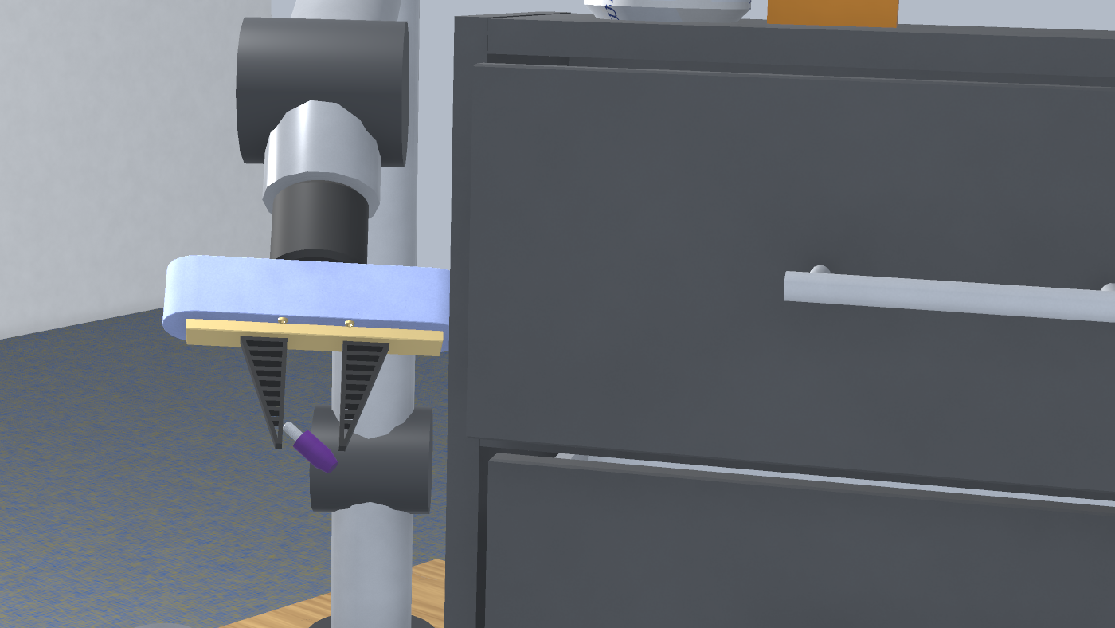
Prompt: Which is closer: the spot at (546, 344), the plug at (311, 448)?
Response: the spot at (546, 344)

Prompt: How much further from the lens than the spot at (629, 164) is the spot at (345, 580)?
Response: 0.684 m

Prompt: What is the depth value of the spot at (373, 623)?
Response: 1.401 m

